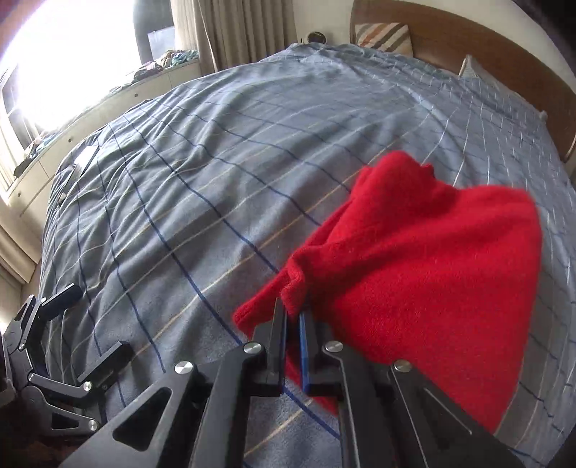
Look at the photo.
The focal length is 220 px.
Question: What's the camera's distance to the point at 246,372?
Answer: Roughly 65 mm

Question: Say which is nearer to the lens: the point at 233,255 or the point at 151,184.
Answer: The point at 233,255

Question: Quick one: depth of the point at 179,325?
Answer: Roughly 127 mm

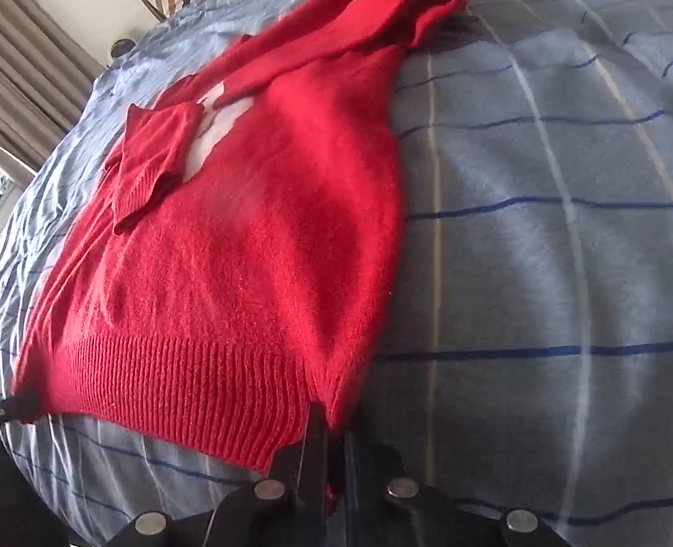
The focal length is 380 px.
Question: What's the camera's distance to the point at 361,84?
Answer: Roughly 189 mm

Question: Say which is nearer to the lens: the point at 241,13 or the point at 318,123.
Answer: The point at 318,123

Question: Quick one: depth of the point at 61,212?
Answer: Roughly 440 mm

